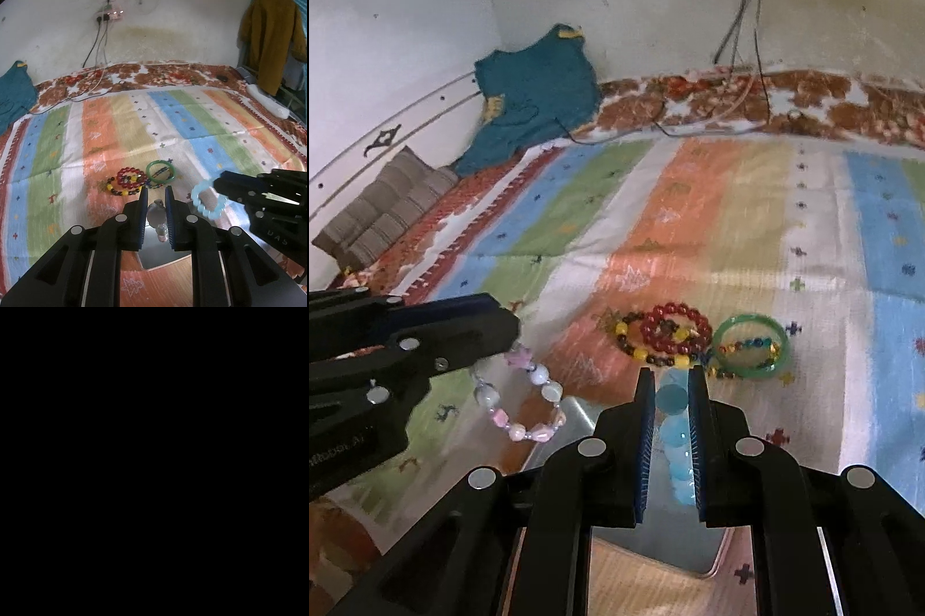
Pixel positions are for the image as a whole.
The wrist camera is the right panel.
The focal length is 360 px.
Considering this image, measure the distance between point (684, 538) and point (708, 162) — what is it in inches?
22.07

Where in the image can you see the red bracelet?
(677, 329)

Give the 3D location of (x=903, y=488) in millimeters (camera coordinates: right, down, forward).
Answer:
(209, 144, 179)

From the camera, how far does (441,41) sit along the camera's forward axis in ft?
2.732

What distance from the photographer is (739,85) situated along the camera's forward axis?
2.517ft

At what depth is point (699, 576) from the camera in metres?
0.151

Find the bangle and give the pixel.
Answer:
(752, 345)

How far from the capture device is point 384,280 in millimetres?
590

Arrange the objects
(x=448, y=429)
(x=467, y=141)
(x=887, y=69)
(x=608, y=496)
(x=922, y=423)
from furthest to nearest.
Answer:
(x=467, y=141) → (x=887, y=69) → (x=448, y=429) → (x=922, y=423) → (x=608, y=496)

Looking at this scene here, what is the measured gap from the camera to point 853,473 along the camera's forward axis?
5.8 cm

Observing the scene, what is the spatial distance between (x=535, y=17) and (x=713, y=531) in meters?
1.419

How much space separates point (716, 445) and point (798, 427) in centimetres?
21.9

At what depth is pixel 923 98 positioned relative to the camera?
51.1 cm

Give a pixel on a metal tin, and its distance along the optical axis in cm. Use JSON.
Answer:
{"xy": [661, 542], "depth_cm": 22.0}

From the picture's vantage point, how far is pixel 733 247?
41.2 cm

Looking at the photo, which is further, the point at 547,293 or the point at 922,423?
the point at 547,293

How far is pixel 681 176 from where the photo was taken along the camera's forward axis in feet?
1.821

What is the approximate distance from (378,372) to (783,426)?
277 mm

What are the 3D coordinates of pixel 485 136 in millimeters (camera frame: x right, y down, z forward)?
(-387, -466, 868)

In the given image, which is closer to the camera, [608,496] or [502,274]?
[608,496]
